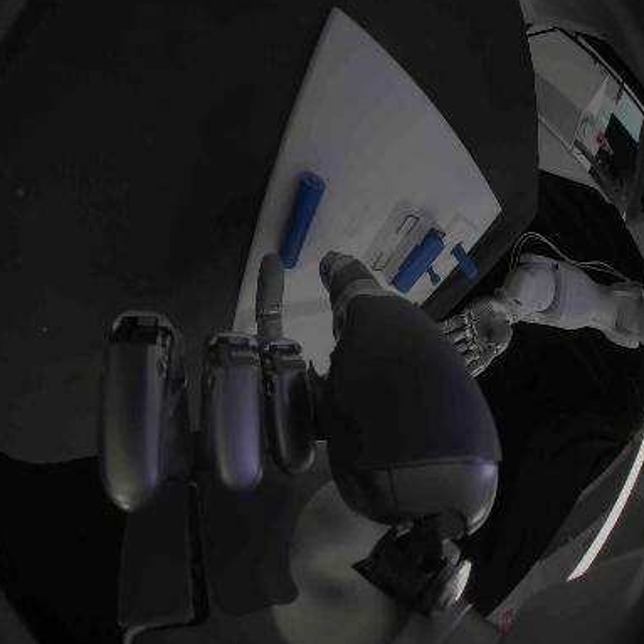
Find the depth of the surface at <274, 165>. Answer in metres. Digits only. 0.102
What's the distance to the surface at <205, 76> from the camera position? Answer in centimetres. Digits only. 6.0
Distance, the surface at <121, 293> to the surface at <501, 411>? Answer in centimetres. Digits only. 106.1
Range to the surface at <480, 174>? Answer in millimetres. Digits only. 193
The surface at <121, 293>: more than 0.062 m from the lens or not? yes
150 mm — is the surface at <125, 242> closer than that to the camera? yes
